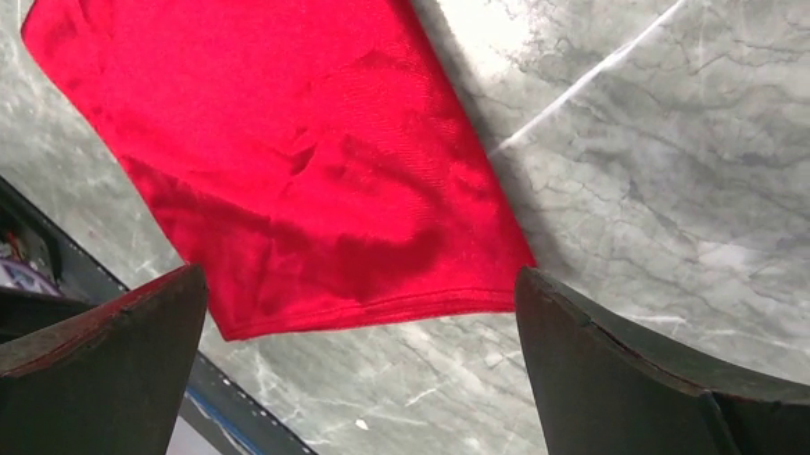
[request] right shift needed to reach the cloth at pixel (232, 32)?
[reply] No
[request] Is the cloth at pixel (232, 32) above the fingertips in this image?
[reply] Yes
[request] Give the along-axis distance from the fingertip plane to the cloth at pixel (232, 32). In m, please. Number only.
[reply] 0.133
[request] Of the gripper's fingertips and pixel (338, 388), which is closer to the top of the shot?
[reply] The gripper's fingertips
